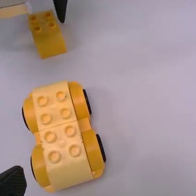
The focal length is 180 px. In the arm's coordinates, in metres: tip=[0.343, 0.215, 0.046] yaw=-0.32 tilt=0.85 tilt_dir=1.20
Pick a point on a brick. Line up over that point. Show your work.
Brick: at (47, 36)
Spot straight below the gripper: (107, 179)
Error right in the image ≈ -0.069 m
Error up in the image ≈ 0.150 m
Image right, in the arm's axes = (cos(yaw), sin(yaw)) = (cos(-0.32), sin(-0.32)) = (0.949, -0.315)
Image up, in the arm's axes = (-sin(yaw), cos(yaw)) = (0.315, 0.949)
Move = error right × image right + error up × image up = -0.069 × (0.949, -0.315) + 0.150 × (0.315, 0.949) = (-0.018, 0.164) m
New position = tip + move = (0.343, 0.215) + (-0.018, 0.164) = (0.325, 0.379) m
Length of the move = √((-0.018)² + 0.164²) = 0.165 m
Lined up already (within 0.02 m)? 0.165 ≥ 0.02, so no
